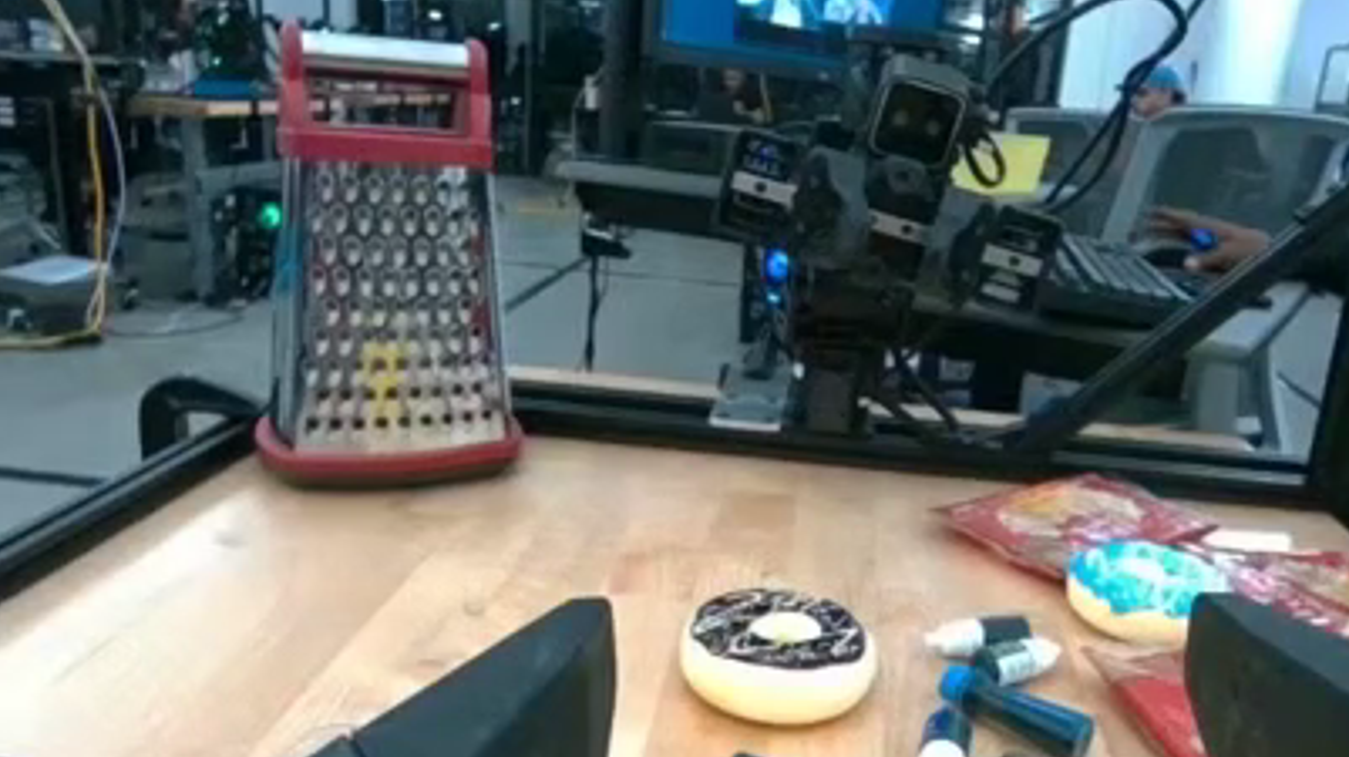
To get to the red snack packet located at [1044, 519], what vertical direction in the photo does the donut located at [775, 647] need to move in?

Up.

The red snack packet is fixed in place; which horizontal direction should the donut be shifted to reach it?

Right.

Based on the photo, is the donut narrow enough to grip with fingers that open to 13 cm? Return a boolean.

True

